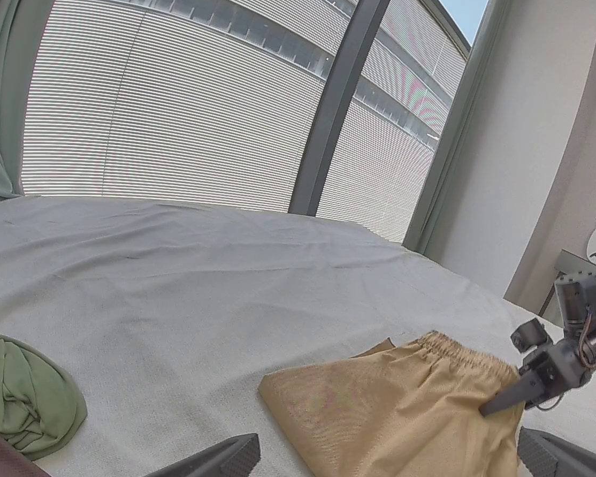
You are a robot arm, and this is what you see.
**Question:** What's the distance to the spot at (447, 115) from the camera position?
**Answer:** Around 1.82m.

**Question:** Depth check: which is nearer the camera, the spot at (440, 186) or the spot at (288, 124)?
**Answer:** The spot at (288, 124).

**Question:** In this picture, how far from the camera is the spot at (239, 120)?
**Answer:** Around 1.29m.

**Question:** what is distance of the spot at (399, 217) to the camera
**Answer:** Around 1.97m.

